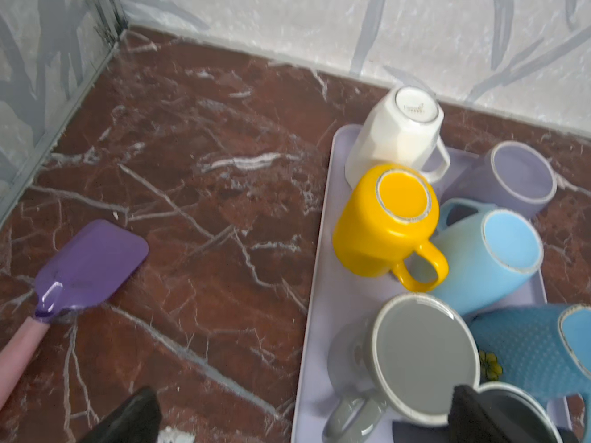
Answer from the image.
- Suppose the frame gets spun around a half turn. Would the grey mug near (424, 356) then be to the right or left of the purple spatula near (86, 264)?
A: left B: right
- A
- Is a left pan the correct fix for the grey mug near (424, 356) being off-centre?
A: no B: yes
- A
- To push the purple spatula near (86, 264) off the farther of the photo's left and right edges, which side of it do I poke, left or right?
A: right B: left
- B
